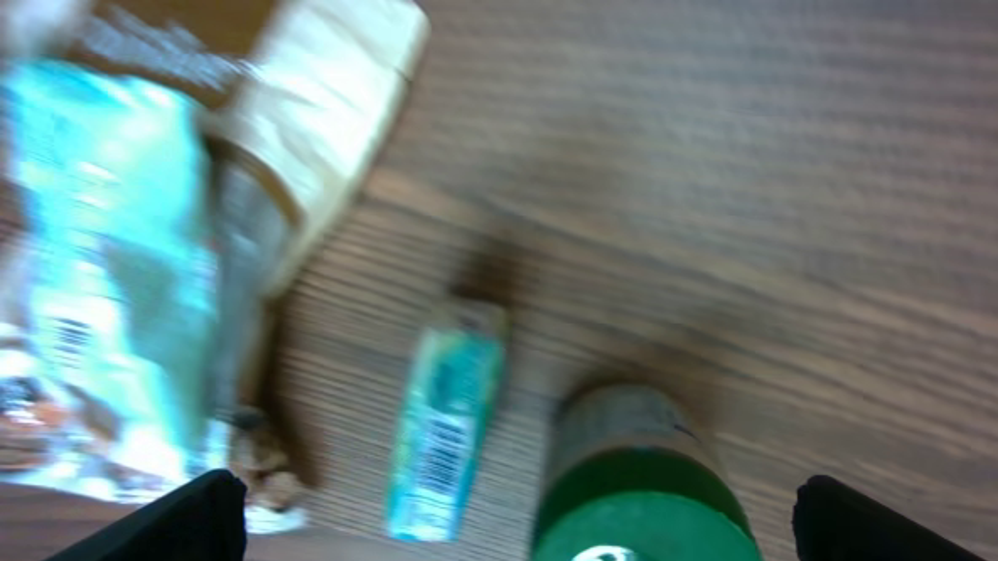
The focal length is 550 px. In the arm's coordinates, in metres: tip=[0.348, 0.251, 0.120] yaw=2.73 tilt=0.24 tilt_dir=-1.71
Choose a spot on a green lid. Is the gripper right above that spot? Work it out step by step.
Green lid: pixel (643, 548)
Where the gripper would land: (556, 326)
Offset right in the image: about 0.026 m
Offset up in the image: about -0.038 m
Image right, in the arm's axes = (cos(yaw), sin(yaw)) = (cos(2.73), sin(2.73)) = (-0.916, 0.400)
Image up, in the arm's axes = (-sin(yaw), cos(yaw)) = (-0.400, -0.916)
Move = offset right * image right + offset up * image up = 0.026 * (-0.916, 0.400) + (-0.038) * (-0.400, -0.916) = (-0.009, 0.045) m
Target = tip + move = (0.348, 0.251) + (-0.009, 0.045) = (0.339, 0.296) m
Length of the move = sqrt((-0.009)^2 + 0.045^2) = 0.046 m
Lined up (within 0.02 m)? 0.046 >= 0.02, so no
